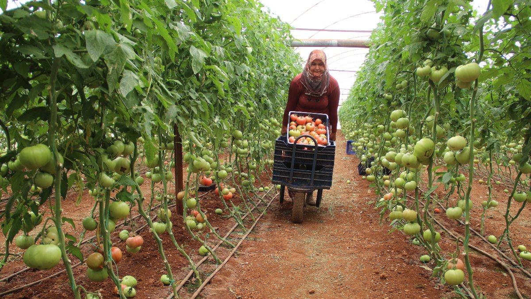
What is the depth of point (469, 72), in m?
1.572
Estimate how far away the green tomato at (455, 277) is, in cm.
181.1
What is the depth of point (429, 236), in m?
2.350
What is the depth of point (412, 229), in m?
2.434
